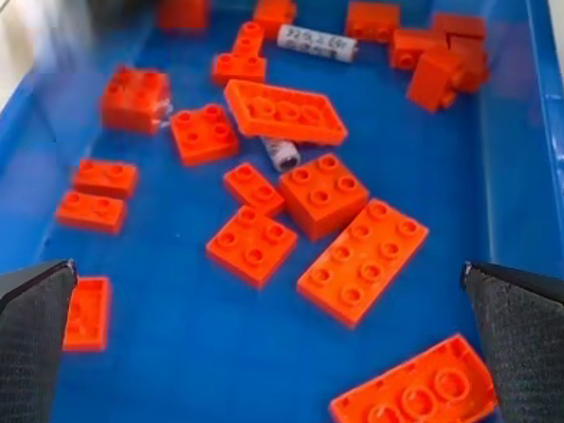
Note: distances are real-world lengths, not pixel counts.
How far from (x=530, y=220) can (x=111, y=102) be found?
20.2 cm

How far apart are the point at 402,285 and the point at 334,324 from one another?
0.118 feet

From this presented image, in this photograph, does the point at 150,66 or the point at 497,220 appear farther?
the point at 150,66

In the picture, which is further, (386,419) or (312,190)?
(312,190)

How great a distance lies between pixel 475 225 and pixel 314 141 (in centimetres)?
8.6

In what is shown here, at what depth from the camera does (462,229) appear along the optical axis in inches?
10.70

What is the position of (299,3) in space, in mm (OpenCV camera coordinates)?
(10, -129, 362)

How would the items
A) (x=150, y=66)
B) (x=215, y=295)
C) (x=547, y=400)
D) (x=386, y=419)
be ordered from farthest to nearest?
(x=150, y=66), (x=215, y=295), (x=386, y=419), (x=547, y=400)

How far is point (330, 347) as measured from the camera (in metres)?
0.231

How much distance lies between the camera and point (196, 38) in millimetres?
350

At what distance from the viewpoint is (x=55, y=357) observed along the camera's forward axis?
0.084 m

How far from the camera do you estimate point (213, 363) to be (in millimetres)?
224

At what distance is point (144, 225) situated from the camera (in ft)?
0.863

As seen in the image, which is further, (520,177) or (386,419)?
(520,177)

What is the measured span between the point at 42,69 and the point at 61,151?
0.127ft

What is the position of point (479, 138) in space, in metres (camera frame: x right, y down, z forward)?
(0.100, -0.037, 0.303)

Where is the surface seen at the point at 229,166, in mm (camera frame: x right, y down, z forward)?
(-27, -22, 288)

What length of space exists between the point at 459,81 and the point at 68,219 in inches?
8.23

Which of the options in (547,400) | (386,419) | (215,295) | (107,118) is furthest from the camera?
(107,118)

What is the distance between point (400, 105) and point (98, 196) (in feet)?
0.558

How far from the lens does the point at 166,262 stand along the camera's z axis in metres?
0.252

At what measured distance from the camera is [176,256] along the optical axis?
25.4 centimetres

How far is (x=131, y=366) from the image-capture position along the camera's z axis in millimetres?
220
